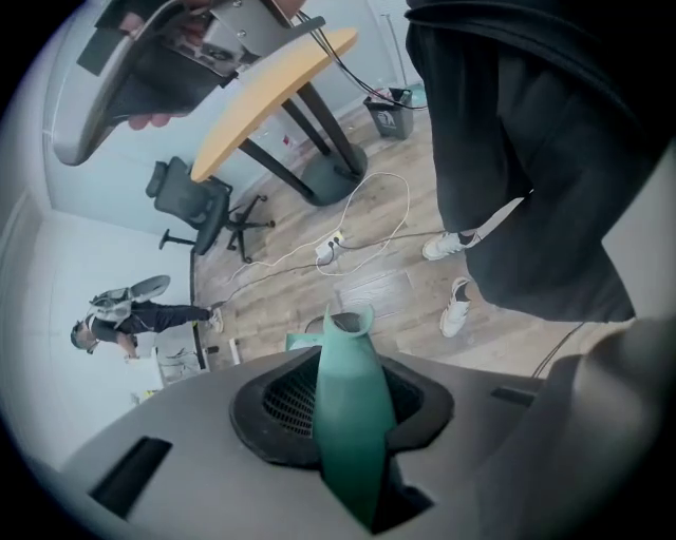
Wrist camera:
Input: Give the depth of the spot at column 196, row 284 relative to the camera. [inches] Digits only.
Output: 75.9
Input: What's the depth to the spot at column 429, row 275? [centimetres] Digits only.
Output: 72.5
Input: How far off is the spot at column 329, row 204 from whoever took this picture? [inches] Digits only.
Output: 40.4
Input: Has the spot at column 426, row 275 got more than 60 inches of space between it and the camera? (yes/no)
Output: No.
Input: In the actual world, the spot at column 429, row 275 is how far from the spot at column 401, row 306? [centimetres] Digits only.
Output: 20.5
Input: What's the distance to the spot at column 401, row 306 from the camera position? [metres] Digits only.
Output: 0.761
